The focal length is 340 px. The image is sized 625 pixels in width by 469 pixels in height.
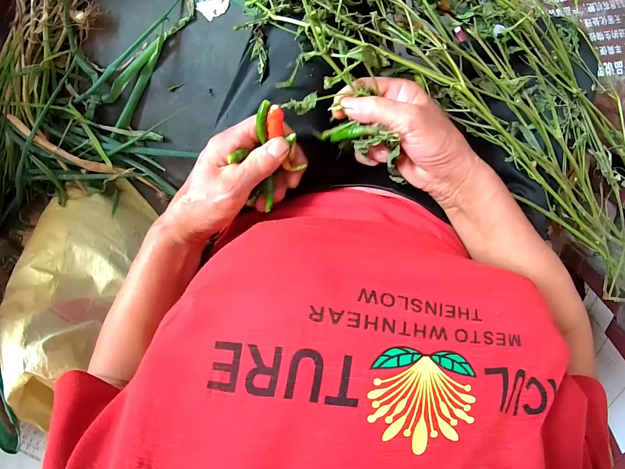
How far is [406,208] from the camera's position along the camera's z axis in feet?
0.898

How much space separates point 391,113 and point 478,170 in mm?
82

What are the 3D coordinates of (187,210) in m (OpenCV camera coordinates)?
(-0.093, -0.018, 0.246)

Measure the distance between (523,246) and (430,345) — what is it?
0.144 metres

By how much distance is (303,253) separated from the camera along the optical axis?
0.620 ft

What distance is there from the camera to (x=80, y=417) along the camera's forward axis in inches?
6.77

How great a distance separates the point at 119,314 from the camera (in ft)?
0.871

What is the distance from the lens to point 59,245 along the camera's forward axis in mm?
548

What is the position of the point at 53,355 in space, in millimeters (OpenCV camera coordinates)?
(-337, 166, 336)

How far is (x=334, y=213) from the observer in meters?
0.264

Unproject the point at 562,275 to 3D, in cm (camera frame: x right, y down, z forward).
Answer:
(22.1, 3.9, 24.2)

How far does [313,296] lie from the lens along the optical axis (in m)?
0.173

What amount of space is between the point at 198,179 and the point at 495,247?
24.2 centimetres

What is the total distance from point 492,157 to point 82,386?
406 millimetres

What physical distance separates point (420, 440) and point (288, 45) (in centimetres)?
29.0

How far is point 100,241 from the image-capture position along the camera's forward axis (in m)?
0.598

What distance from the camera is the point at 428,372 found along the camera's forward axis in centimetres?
15.8
